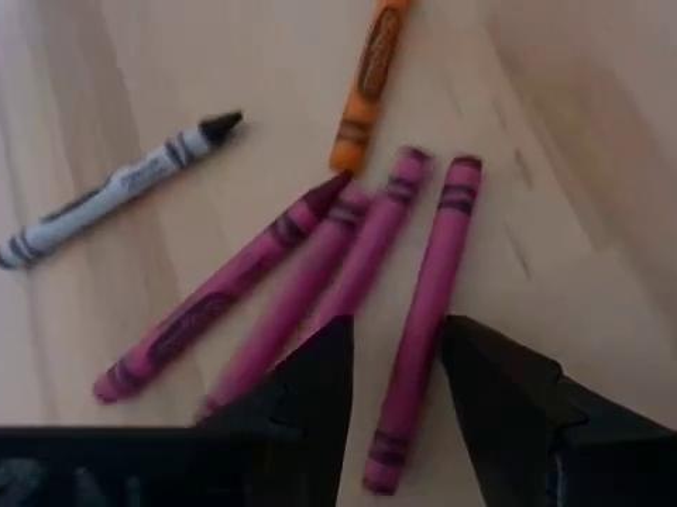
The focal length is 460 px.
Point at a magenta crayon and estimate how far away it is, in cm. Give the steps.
Pixel: (241, 273)
Edges: (100, 401), (348, 177)
Apparent size = √((348 - 100)² + (401 - 177)²) = 334 px
Real size ≈ 9.3 cm
Distance = focal length × real size / apparent size = 460 × 9.3 / 334 = 12.8 cm
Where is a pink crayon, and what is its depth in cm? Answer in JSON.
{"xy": [250, 364], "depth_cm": 11.7}
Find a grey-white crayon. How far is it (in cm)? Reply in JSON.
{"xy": [198, 141], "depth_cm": 13.5}
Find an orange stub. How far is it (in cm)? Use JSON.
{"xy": [363, 100], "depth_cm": 12.1}
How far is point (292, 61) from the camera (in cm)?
13.9
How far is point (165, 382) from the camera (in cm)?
12.8
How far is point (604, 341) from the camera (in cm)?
10.3
